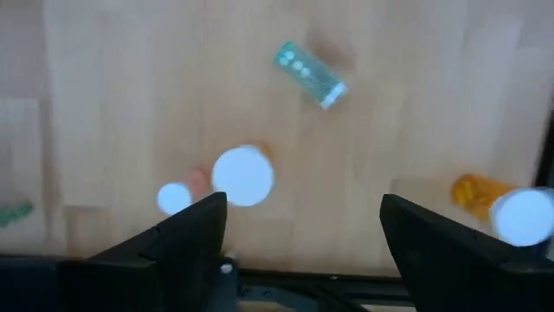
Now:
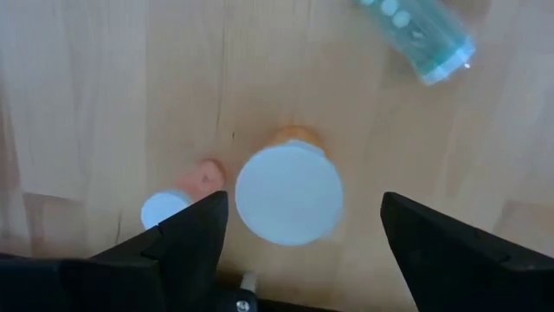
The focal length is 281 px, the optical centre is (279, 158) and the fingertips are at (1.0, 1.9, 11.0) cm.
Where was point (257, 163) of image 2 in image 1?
[222, 160]
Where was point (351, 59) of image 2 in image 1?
[281, 97]
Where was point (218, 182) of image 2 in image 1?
[203, 182]
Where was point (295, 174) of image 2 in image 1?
[244, 164]
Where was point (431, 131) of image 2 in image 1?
[335, 137]
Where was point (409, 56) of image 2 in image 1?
[311, 94]
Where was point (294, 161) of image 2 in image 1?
[242, 156]
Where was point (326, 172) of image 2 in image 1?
[261, 161]
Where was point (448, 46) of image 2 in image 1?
[330, 86]
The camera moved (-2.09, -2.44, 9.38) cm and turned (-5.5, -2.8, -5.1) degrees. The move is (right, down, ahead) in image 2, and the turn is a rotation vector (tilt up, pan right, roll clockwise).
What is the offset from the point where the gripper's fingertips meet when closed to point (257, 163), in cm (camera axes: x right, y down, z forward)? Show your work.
Same point in image 1: (222, 160)
Lens distortion: small
Corrected for the turn = (222, 160) rotated by (5.5, 2.8, 5.1) degrees = (237, 129)
Shift in y = 129 - 163 = -34 px
Pixels from centre = 129 - 158 = -29 px
Depth = (focal length * move down - pixels from centre * move ahead) / shift = (281 * (-2.44) - (-29) * 9.38) / (-34) = (-685.64 - (-272.02)) / (-34) = -413.62 / (-34) = 12.2 cm
Right of the camera = (x - centre x) * depth / focal length = (257 - 279) * 12.2 / 281 = -1.0 cm
Down from the camera = (y - centre y) * depth / focal length = (163 - 158) * 12.2 / 281 = 0.2 cm
From the fingertips = (right, down, depth) - fingertips = (-1.0, 0.2, 12.2) - (1.0, 1.9, 11.0) = (-2.0, -1.7, 1.2) cm
Between the fingers? no
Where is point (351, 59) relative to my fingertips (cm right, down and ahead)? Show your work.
Same point in image 1: (281, 97)
Lens distortion: small
Corrected for the turn = (281, 97) rotated by (5.5, 2.8, 5.1) degrees = (302, 69)
Shift in x = 302 - 351 = -49 px
Pixels from centre = 302 - 279 = 23 px
Depth = (focal length * move right - pixels from centre * move ahead) / shift = (281 * (-2.09) - 23 * 9.38) / (-49) = (-587.29 - 215.74) / (-49) = -803.03 / (-49) = 16.4 cm
Right of the camera = (x - centre x) * depth / focal length = (351 - 279) * 16.4 / 281 = 4.2 cm
Down from the camera = (y - centre y) * depth / focal length = (59 - 158) * 16.4 / 281 = -5.8 cm
From the fingertips = (right, down, depth) - fingertips = (4.2, -5.8, 16.4) - (1.0, 1.9, 11.0) = (3.2, -7.7, 5.4) cm
Between the fingers? no
